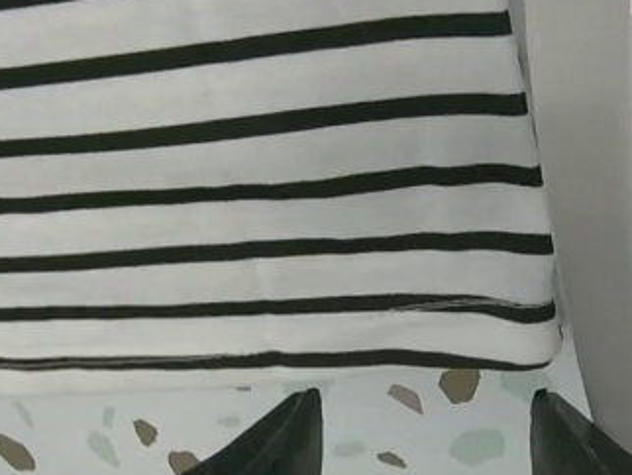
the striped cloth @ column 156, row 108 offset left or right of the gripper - Left: 0.071 m.
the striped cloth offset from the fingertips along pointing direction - 0.088 m.
